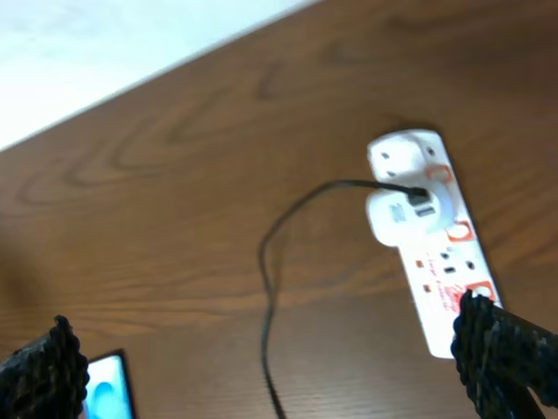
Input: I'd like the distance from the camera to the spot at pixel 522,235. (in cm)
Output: 34.6 centimetres
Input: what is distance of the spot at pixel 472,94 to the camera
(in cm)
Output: 38.0 centimetres
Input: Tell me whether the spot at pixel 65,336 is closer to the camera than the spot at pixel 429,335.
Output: yes
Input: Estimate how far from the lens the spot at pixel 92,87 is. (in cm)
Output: 52.9 centimetres
